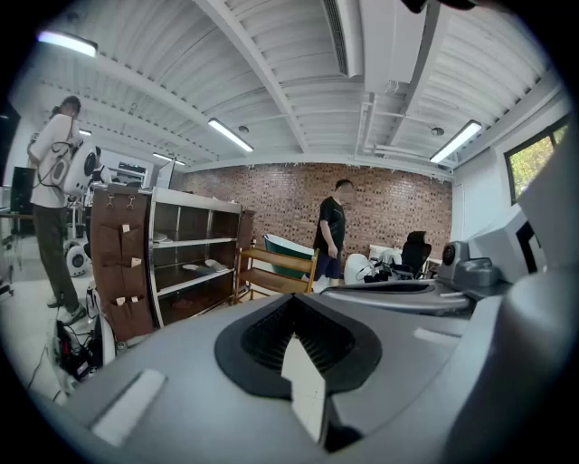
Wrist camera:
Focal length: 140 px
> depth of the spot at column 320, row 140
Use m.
2.72 m.
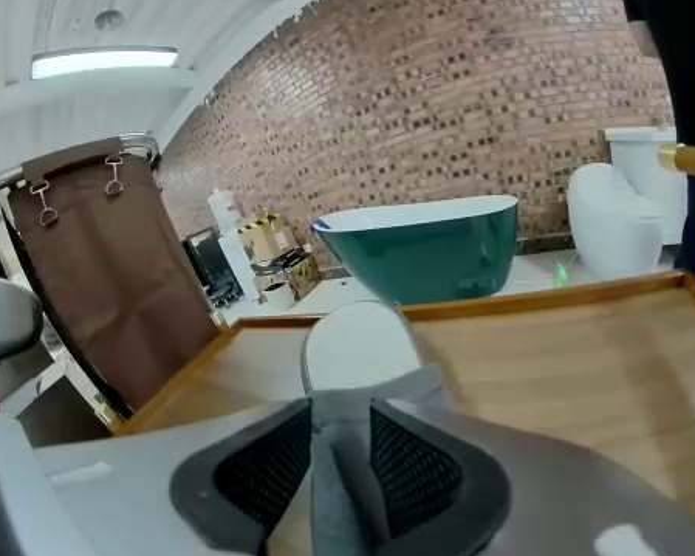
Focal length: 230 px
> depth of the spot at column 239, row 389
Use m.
0.24 m.
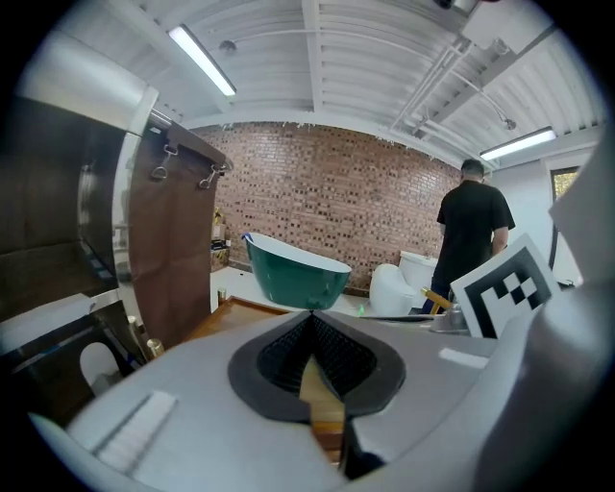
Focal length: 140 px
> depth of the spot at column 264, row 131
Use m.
1.93 m.
